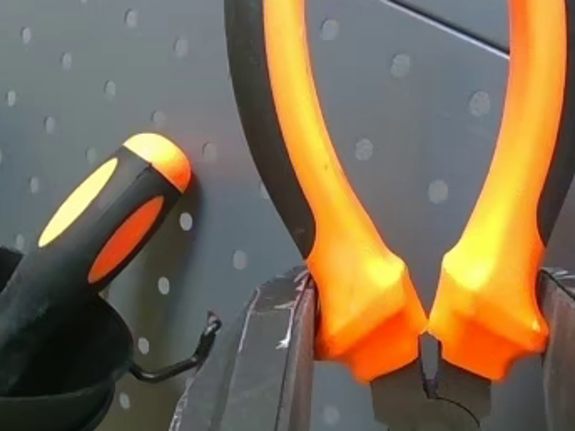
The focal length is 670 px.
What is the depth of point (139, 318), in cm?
23.8
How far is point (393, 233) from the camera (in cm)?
18.7
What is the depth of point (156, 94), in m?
0.224
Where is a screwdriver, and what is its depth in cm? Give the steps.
Location: (124, 199)
Edges: (38, 246), (96, 293)
Span in the image = √((96 - 38)² + (293 - 246)²) = 75 px
True span ≈ 2.1 cm
Depth = focal length · true span / span in the image = 670 · 2.1 / 75 = 18.8 cm
